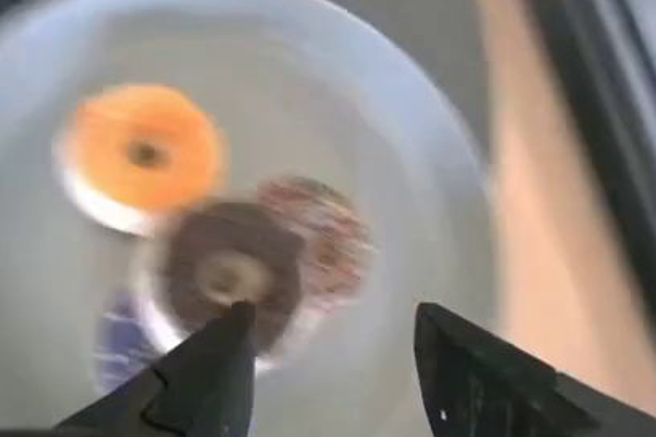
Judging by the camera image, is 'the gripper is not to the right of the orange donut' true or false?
false
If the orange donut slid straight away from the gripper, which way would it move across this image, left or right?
left
